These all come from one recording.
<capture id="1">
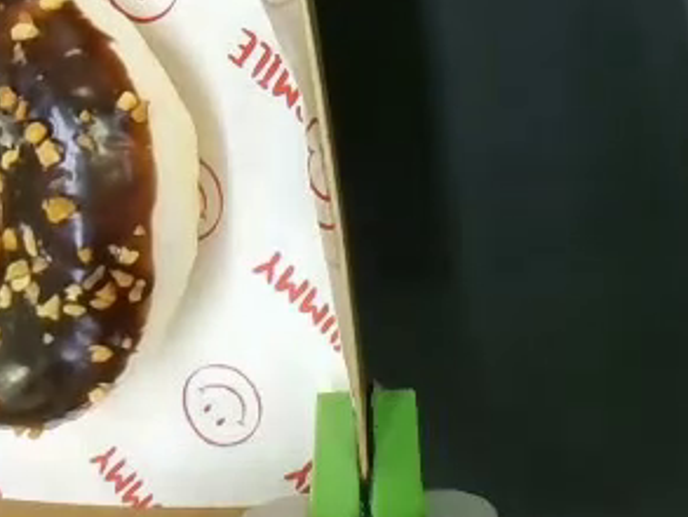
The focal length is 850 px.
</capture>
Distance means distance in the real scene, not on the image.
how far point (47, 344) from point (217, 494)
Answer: ~0.052 m
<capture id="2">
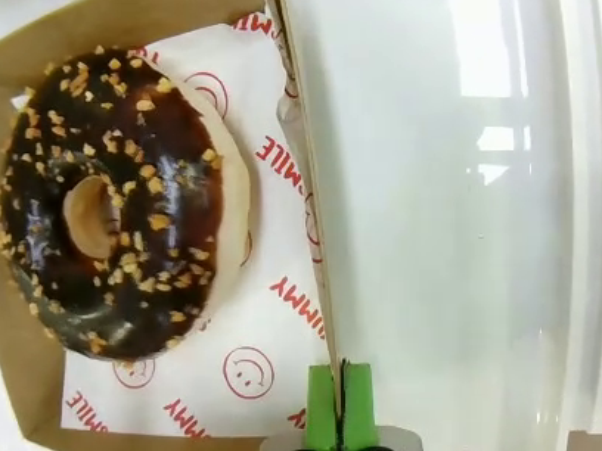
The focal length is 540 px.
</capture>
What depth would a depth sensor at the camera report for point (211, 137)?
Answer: ~0.139 m
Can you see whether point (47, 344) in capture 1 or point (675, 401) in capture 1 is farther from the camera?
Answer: point (675, 401) in capture 1
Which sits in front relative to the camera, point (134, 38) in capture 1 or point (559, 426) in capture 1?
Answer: point (134, 38) in capture 1
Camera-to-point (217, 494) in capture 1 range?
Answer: ~0.168 m
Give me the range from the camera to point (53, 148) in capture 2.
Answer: ~0.142 m
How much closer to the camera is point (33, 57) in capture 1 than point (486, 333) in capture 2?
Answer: 0.030 m
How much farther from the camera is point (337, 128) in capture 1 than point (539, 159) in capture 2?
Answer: 0.064 m
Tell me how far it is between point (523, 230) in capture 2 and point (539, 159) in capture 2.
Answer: ~0.021 m
